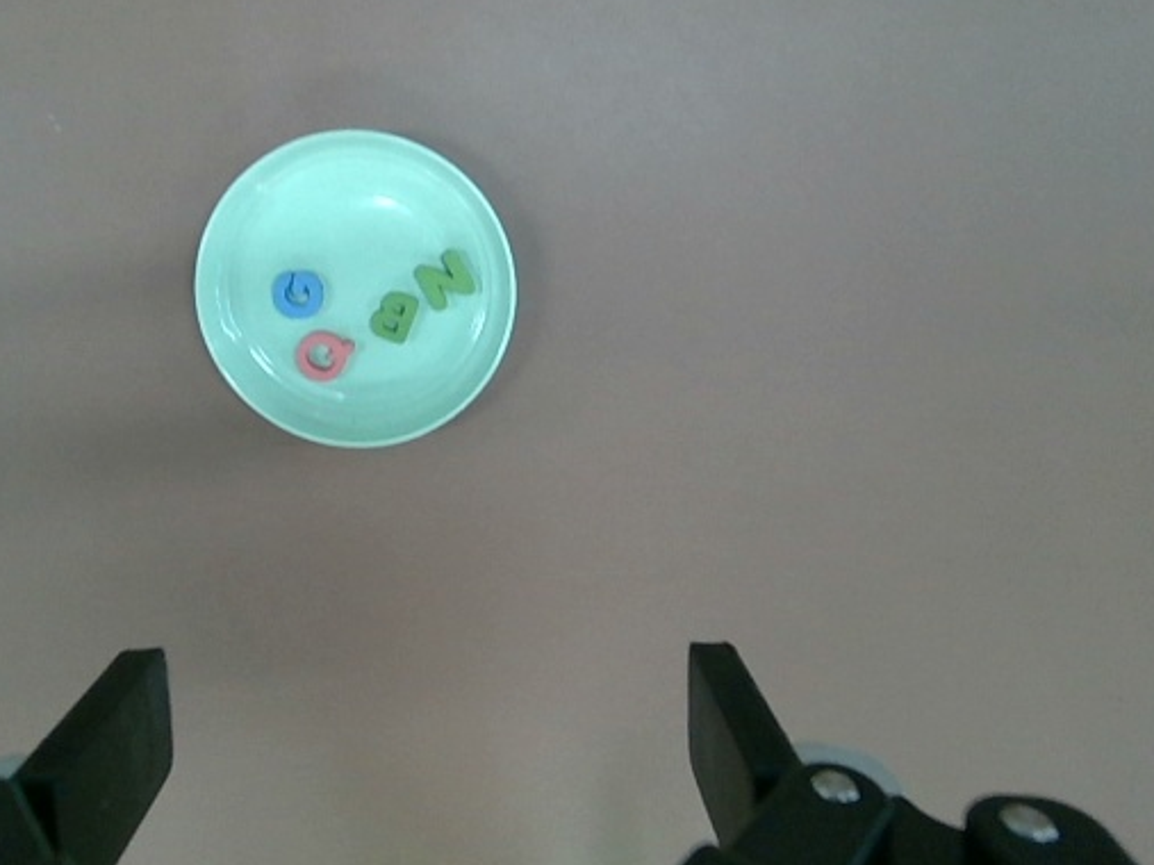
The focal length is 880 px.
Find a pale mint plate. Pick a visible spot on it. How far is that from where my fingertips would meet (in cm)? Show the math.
Where the fingertips would meet: pixel (429, 661), depth: about 16.4 cm
Pale mint plate: pixel (353, 274), depth: about 56.7 cm
Forward = object depth - fingertip depth = 56.7 - 16.4 = 40.3 cm
Right of the fingertips: about -7.5 cm
Down from the fingertips: about -10.2 cm
Straight-line distance = sqrt(forward^2 + right^2 + down^2) = sqrt(40.3^2 + (-7.5)^2 + (-10.2)^2) = 42.2 cm
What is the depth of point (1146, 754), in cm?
66.1
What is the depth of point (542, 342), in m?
0.583
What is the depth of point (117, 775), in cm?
12.7
